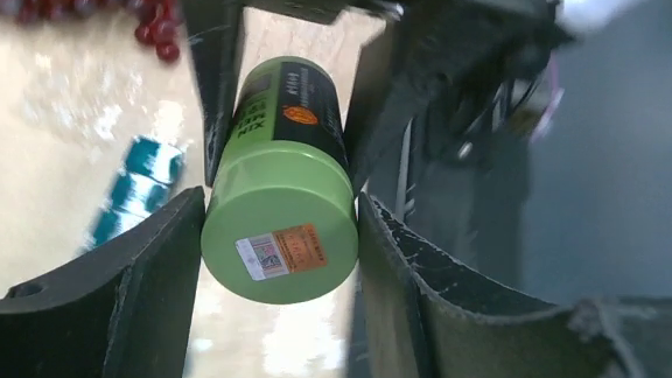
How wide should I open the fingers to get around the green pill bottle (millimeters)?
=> 43 mm
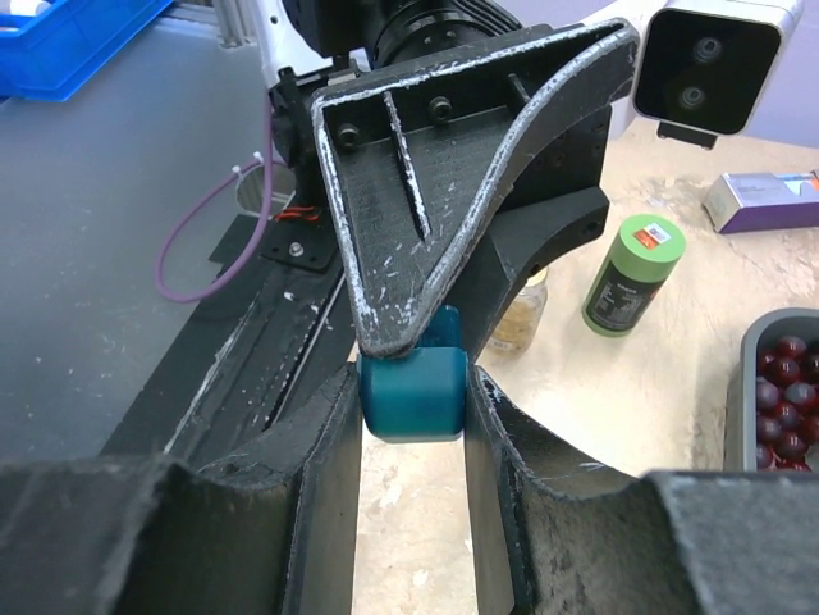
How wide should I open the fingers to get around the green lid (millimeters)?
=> 45 mm
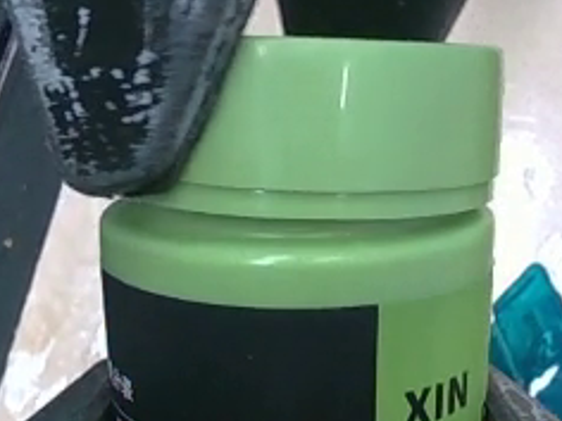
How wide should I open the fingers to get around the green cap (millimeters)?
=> 18 mm
